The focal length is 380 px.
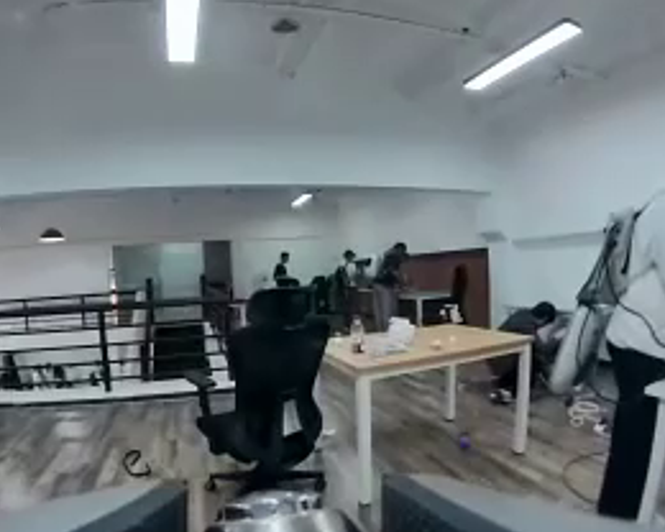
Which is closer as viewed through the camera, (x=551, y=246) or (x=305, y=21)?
(x=305, y=21)

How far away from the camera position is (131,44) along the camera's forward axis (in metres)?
3.20

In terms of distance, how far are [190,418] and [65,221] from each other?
10.704 feet

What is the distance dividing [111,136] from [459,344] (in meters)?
3.52

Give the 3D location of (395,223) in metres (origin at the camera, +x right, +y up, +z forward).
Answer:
(0.963, 0.647, 5.923)

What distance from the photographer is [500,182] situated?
502.6 centimetres

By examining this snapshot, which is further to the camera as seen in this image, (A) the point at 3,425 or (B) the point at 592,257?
(B) the point at 592,257

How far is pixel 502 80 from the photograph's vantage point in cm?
428.9

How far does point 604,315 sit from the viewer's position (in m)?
1.42

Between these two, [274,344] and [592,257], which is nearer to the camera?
[274,344]

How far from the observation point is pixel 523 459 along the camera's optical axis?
2181 mm

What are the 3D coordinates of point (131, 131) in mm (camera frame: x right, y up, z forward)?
(-1930, 1347, 3372)

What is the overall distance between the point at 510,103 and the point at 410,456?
4.38m

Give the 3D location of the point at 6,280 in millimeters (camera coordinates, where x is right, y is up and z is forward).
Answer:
(-4257, -143, 4026)

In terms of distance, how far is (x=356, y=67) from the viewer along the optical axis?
4.09 m

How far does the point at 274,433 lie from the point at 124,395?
258.9 centimetres

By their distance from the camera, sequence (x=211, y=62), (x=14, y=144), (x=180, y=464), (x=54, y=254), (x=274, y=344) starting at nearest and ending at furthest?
(x=274, y=344) → (x=180, y=464) → (x=14, y=144) → (x=211, y=62) → (x=54, y=254)

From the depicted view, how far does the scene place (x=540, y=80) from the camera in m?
4.01

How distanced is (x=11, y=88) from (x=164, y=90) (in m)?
1.60

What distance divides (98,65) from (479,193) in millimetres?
4725

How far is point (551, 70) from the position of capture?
12.756 ft

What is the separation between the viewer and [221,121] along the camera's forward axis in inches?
145.52

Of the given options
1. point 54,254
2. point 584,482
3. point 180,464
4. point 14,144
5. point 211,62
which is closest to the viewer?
point 584,482
